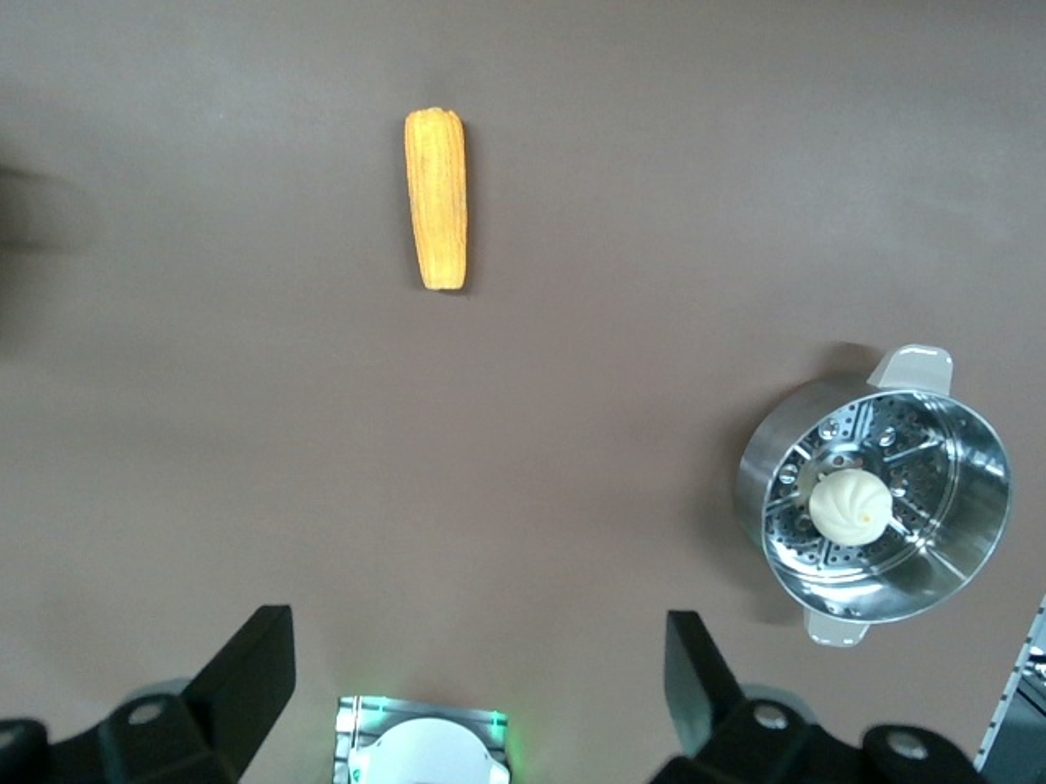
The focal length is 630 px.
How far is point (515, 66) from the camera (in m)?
0.56
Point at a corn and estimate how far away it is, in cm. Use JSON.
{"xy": [433, 134], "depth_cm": 53.1}
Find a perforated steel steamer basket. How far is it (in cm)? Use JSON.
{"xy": [894, 425], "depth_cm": 64.5}
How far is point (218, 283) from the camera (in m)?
0.60
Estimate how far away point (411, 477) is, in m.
0.66
